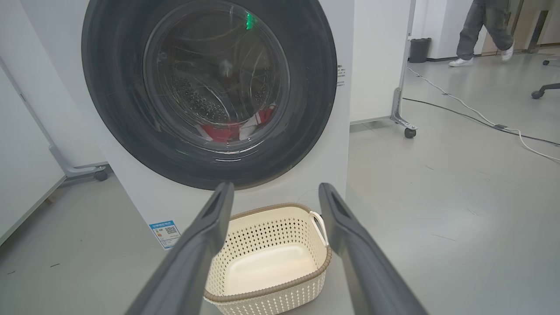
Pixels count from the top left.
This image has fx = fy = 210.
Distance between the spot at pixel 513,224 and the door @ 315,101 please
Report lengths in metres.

I'd say 0.700 metres.

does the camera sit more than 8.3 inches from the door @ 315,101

Yes.

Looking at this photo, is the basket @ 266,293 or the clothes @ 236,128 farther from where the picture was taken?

The clothes sits farther back.

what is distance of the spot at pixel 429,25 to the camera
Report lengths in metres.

Its depth is about 2.637 metres.

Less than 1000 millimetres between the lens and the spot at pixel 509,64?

No.

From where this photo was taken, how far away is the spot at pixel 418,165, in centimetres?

Depth: 90.6 centimetres.

